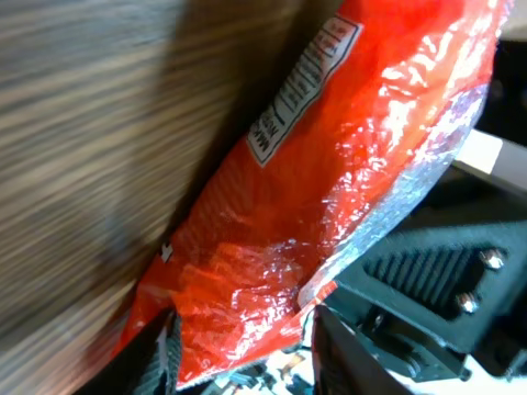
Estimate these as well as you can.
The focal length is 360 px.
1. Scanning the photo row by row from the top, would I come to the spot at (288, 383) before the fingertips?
No.
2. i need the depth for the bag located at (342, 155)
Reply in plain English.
Around 3.0 in.
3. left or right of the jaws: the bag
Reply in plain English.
Right, judging by the image.
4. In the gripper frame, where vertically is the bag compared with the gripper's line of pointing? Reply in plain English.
Looks like 1.9 in up.
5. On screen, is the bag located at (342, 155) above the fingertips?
Yes.
